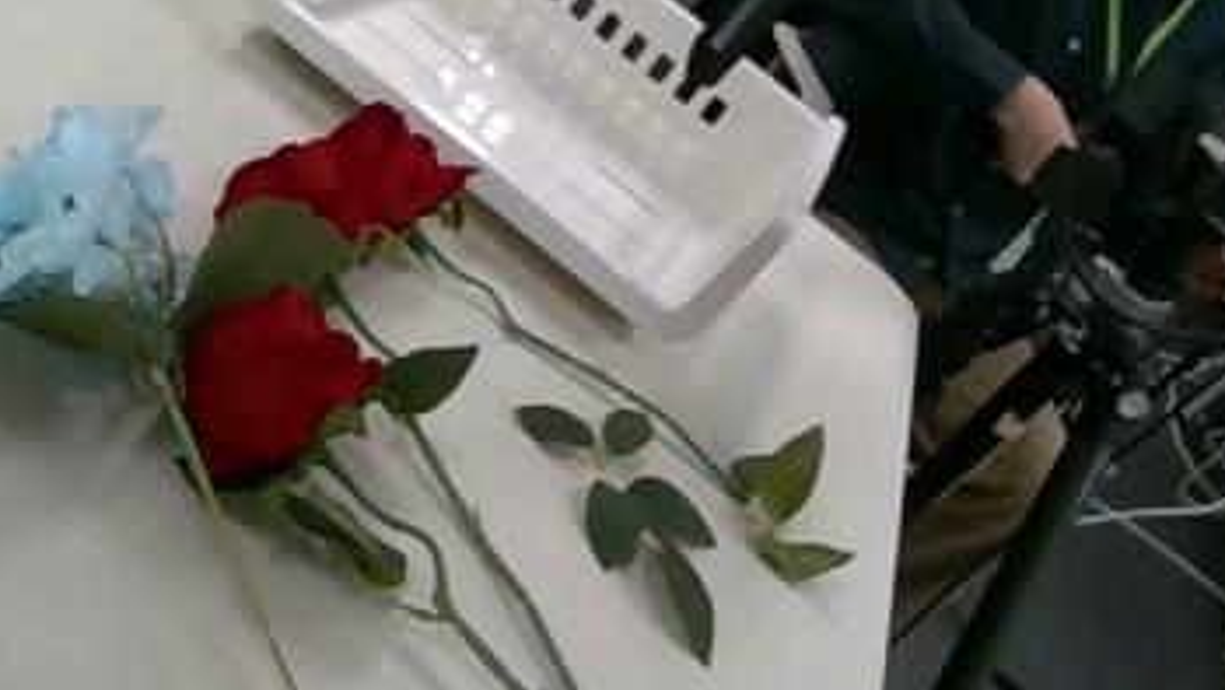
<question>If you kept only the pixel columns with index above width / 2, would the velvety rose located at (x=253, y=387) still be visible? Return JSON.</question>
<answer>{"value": "no"}</answer>
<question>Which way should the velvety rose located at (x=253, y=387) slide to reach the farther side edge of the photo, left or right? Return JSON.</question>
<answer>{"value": "right"}</answer>
